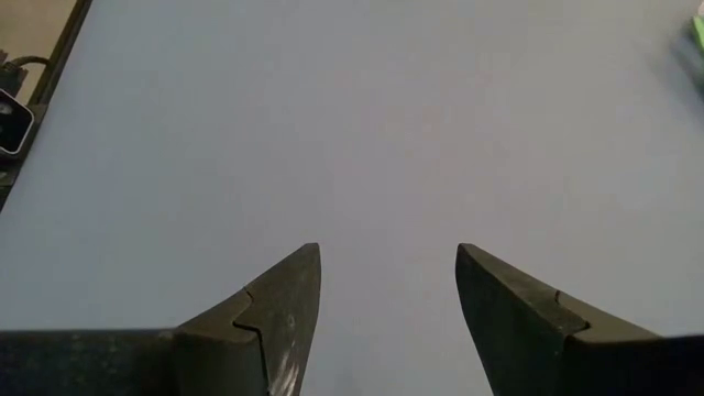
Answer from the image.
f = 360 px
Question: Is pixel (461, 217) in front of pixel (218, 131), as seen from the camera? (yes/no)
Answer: Yes.

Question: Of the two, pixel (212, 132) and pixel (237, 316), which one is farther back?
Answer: pixel (212, 132)

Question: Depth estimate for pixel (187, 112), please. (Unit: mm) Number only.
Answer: 300

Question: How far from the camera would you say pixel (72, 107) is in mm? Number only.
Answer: 304

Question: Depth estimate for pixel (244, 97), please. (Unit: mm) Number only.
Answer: 308

